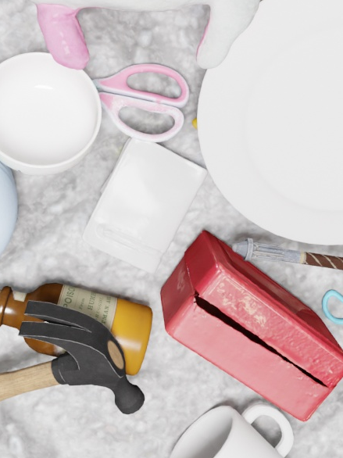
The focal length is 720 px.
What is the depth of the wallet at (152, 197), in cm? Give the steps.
Endpoints: (170, 150), (116, 258)
True span ≈ 11.4 cm
Span in pixels = √((170 - 116)² + (258 - 150)²) = 121 px
Distance = focal length × true span / span in pixels = 720 × 11.4 / 121 = 67.8 cm
